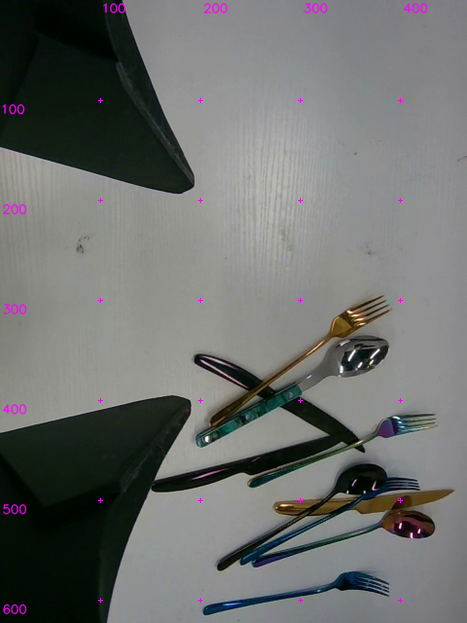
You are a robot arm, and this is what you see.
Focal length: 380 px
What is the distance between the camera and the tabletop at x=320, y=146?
Its depth is about 34.8 cm.

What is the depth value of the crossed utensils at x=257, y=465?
About 39.2 cm.

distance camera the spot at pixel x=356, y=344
Looks like 37.0 cm.

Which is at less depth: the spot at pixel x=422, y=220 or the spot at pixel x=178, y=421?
The closer one is the spot at pixel x=178, y=421.

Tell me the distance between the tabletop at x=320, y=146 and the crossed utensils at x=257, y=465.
My estimate is 32.0 cm.

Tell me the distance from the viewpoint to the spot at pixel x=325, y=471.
41.0 cm from the camera.

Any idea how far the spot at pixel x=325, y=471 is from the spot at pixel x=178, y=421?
About 34.1 cm.

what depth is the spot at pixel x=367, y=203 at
The depth is 36.4 cm.

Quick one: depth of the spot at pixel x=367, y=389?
Approximately 40.0 cm.

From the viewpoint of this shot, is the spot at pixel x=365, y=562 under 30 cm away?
No

